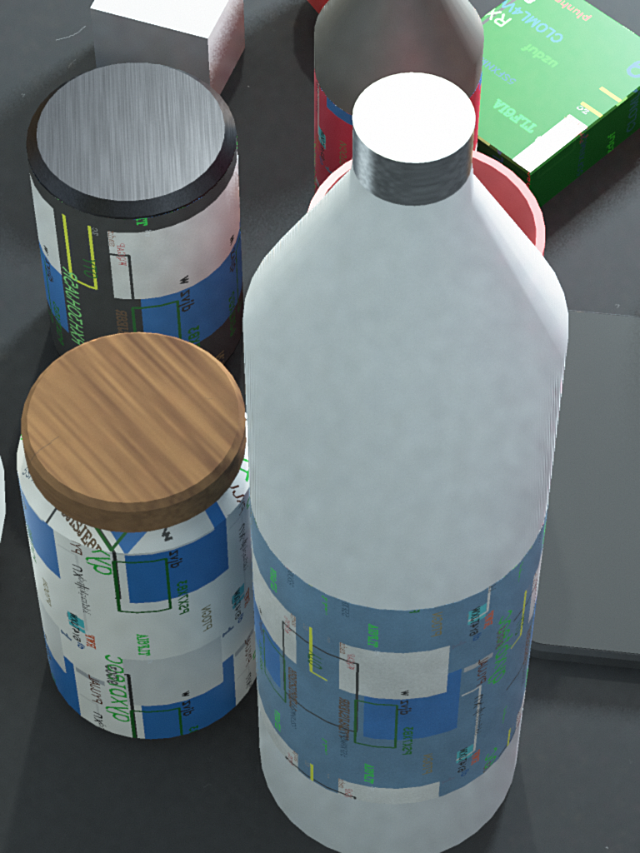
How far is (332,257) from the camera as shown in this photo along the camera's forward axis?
0.66m

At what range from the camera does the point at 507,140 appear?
1.01 meters

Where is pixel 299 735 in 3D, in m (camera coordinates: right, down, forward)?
(-0.006, 0.098, 0.813)

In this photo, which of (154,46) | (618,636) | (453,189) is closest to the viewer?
(453,189)

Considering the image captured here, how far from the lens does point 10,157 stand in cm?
104.5

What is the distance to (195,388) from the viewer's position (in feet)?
2.62

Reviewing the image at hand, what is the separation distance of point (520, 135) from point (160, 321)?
0.18 metres

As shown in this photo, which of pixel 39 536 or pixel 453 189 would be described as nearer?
pixel 453 189

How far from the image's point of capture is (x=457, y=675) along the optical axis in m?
0.77

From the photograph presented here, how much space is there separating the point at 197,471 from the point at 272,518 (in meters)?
0.06

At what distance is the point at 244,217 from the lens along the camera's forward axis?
3.363ft

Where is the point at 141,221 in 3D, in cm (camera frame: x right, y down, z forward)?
(-6.1, -7.1, 88.7)

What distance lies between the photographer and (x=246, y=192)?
1033 mm

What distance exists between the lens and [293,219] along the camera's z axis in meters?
1.02

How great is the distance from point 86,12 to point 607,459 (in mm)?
316

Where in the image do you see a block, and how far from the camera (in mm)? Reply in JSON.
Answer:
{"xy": [172, 35], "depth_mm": 1032}

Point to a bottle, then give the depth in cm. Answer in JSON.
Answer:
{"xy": [399, 483], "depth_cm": 68.2}

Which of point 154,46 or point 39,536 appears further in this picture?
point 154,46

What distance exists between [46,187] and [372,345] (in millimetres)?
266
